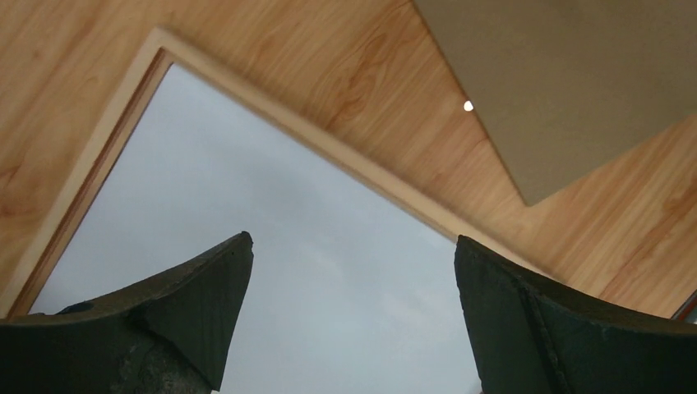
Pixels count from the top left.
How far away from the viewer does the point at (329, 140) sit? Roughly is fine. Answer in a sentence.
That's 12 inches.
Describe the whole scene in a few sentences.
Two dark gripper fingers reach in from the bottom corners over a wood-grain surface. Between and beyond them is a flat, pale white panel with a light wooden frame. A flat brown piece lies at the upper right, with a small white spot by its edge.
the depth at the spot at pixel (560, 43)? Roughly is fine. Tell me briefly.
Estimated at 12 inches.
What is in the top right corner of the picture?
It is a flat, brown piece with straight edges.
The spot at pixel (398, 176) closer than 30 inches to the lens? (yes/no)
Yes.
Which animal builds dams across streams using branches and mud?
Beavers build dams across streams.
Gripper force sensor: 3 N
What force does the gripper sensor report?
3 N
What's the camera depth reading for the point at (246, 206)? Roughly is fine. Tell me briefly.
Around 13 inches.
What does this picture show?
It shows a gripper's view of a wood-framed white panel and a flat brown piece on a wood-grain surface.
